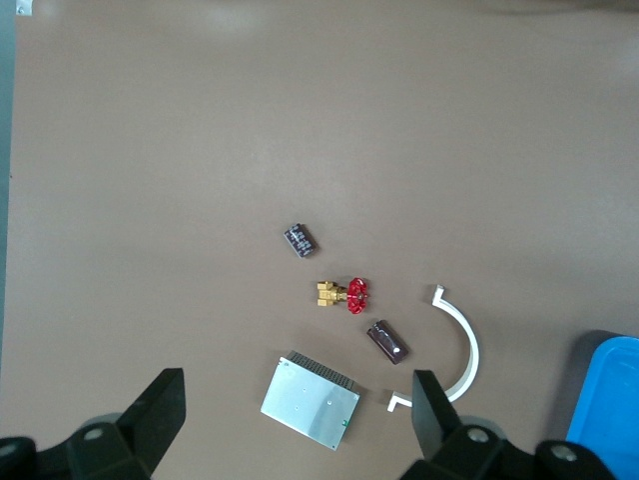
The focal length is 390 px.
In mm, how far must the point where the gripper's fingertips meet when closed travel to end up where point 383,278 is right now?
425

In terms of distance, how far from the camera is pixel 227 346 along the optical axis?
0.64 metres

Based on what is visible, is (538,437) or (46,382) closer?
(538,437)

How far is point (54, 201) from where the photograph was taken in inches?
27.58

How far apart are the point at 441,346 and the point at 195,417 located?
43.6 centimetres

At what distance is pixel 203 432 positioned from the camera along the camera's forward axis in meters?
0.67

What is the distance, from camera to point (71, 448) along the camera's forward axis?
3.89 inches

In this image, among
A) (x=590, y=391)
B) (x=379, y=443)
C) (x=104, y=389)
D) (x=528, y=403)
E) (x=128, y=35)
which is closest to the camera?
(x=590, y=391)

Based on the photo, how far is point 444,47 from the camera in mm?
534

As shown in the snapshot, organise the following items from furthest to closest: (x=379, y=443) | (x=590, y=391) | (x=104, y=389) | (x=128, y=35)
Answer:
(x=104, y=389) > (x=128, y=35) > (x=379, y=443) > (x=590, y=391)

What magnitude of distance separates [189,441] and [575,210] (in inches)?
27.98

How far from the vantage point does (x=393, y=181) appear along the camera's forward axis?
1.849ft

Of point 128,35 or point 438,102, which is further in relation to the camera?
point 128,35

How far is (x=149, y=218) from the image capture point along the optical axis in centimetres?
65.9

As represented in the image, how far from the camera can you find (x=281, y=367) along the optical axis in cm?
58.4

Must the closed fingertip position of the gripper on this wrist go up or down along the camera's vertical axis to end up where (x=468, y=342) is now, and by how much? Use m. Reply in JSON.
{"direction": "down", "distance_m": 0.079}

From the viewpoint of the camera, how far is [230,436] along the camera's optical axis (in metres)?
0.66

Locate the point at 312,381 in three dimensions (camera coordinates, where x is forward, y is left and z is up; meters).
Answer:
(0.574, 0.016, -0.204)

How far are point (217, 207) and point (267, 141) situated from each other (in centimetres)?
13.4

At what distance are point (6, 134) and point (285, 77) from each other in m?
0.55

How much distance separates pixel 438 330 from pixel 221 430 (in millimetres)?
405

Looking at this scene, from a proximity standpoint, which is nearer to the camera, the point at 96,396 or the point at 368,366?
the point at 368,366

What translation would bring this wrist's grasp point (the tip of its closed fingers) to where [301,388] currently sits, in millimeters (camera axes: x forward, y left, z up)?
(415, 22, -154)

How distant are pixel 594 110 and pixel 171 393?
59.0 centimetres

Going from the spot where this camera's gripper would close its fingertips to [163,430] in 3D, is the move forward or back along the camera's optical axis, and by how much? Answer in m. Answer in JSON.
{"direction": "back", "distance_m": 0.033}

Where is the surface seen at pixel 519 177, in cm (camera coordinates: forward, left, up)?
(52.5, -26.9, 9.1)

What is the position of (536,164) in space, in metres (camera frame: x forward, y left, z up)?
(0.519, -0.289, 0.108)
